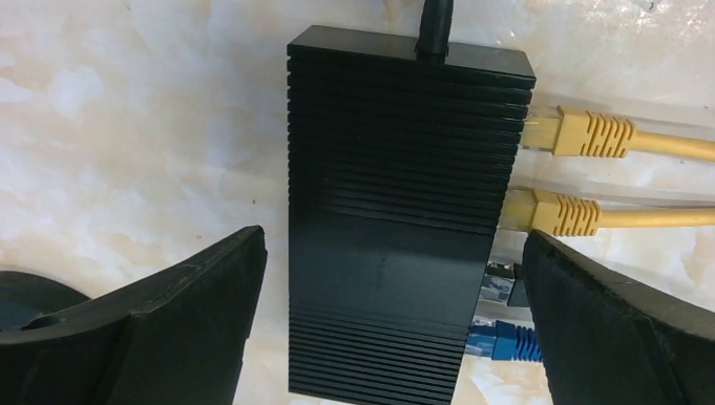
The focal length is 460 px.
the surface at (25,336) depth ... 7 cm
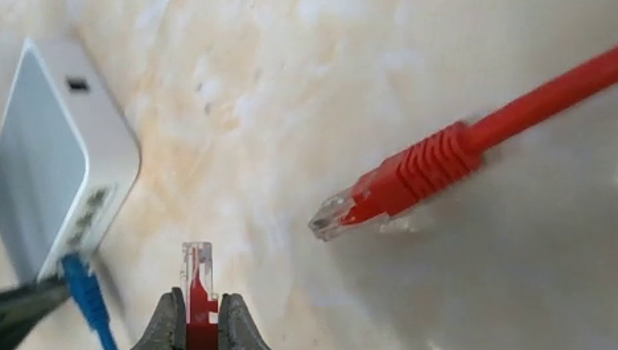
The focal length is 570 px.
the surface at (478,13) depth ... 13 cm
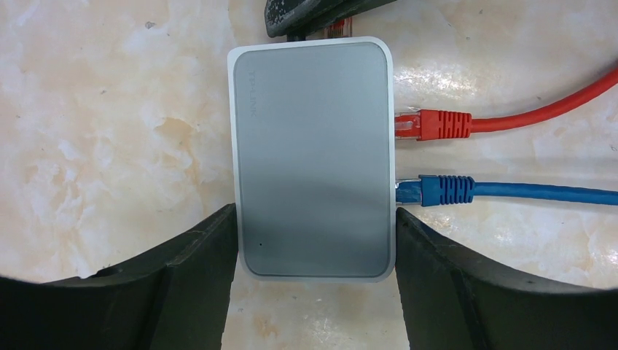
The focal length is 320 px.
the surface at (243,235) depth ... 14 cm
